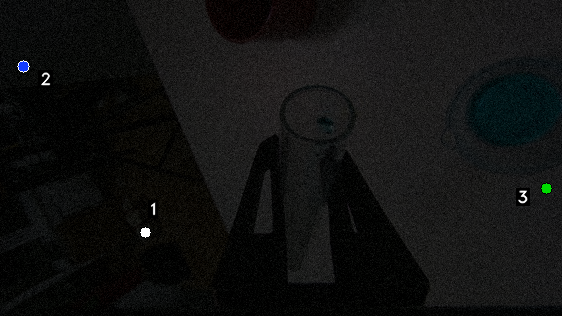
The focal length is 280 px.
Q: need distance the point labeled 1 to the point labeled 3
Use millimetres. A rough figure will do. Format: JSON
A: {"value_mm": 2380}
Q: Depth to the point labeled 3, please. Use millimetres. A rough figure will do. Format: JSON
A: {"value_mm": 244}
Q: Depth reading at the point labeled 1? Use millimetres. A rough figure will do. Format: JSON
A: {"value_mm": 2180}
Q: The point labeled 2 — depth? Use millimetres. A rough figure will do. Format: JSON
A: {"value_mm": 592}
